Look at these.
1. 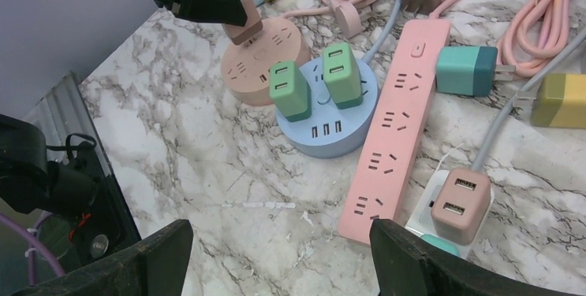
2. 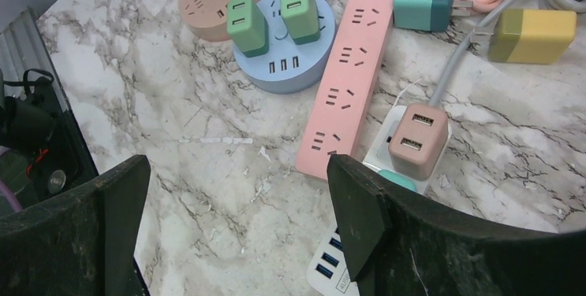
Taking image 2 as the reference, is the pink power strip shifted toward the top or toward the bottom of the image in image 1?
toward the bottom
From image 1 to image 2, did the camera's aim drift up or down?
down
